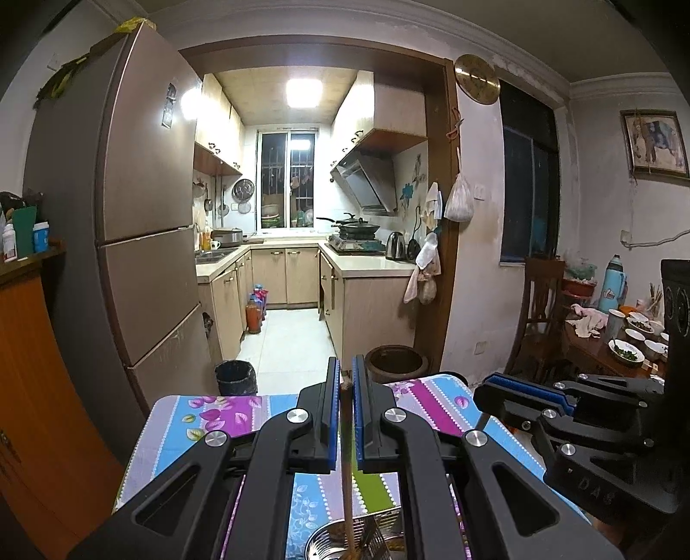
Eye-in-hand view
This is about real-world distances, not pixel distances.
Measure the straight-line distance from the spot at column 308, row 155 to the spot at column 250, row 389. 2.90 m
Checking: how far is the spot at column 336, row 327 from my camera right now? 1.98 m
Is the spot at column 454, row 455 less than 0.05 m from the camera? no
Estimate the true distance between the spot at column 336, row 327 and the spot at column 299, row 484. 1.64 m
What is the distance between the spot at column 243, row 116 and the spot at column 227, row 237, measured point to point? 1.44 m
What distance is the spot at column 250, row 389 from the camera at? 1.38 m
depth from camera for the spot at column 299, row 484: 0.35 m
